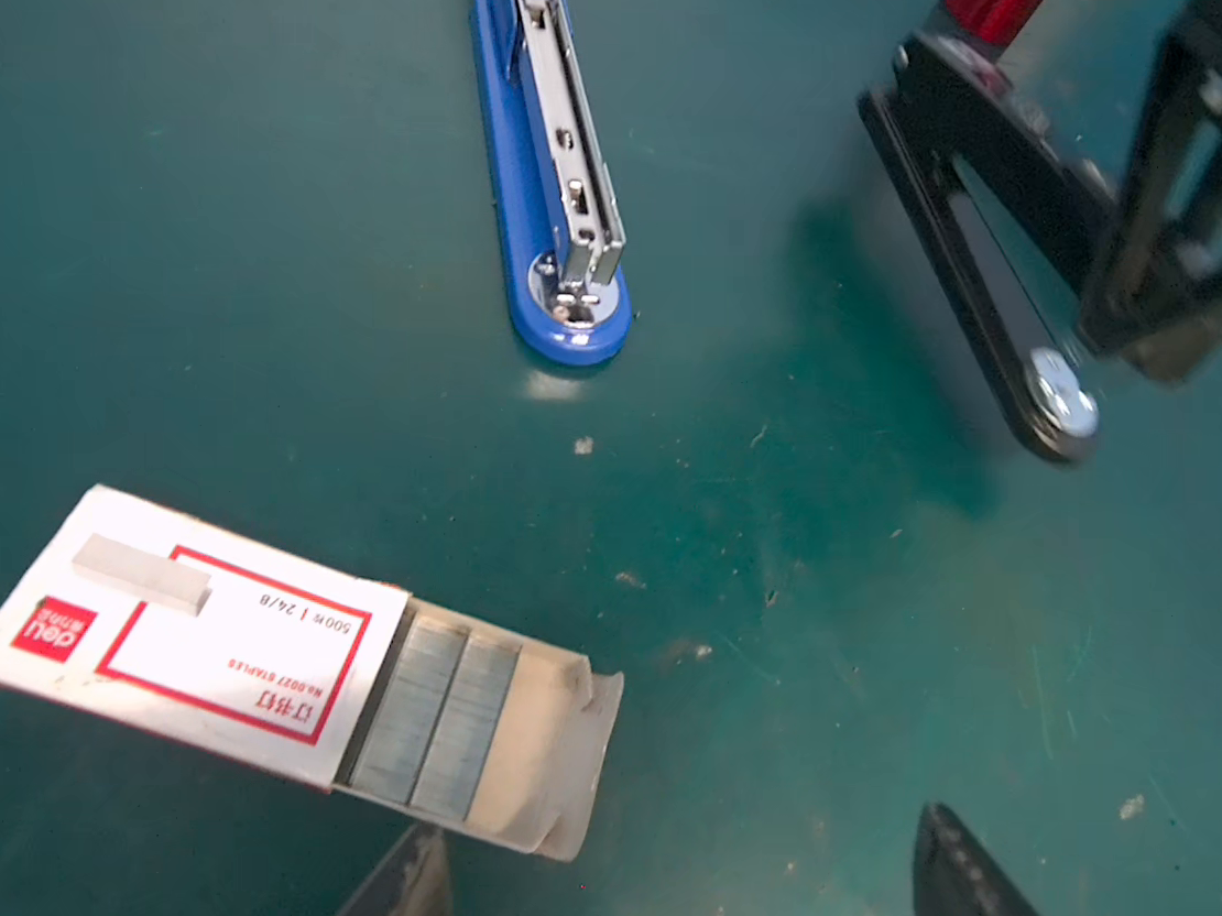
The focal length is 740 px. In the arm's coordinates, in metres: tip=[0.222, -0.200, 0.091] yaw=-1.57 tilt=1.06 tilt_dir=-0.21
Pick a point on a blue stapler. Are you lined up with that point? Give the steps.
Blue stapler: pixel (563, 240)
Spot straight below the gripper: (546, 862)
Gap right in the image ≈ -0.012 m (measured parallel to the ground, though from here the point appears right of the landing spot)
Gap up in the image ≈ 0.137 m
Image right, in the arm's axes = (cos(yaw), sin(yaw)) = (cos(-1.57), sin(-1.57)) = (0.001, -1.000)
Image up, in the arm's axes = (-sin(yaw), cos(yaw)) = (1.000, 0.001)
Move = gap right × image right + gap up × image up = -0.012 × (0.001, -1.000) + 0.137 × (1.000, 0.001) = (0.137, 0.012) m
New position = tip + move = (0.222, -0.200) + (0.137, 0.012) = (0.359, -0.188) m
Length of the move = √(0.137² + 0.012²) = 0.138 m
Lined up (within 0.02 m)? 0.138 ≥ 0.02, so no
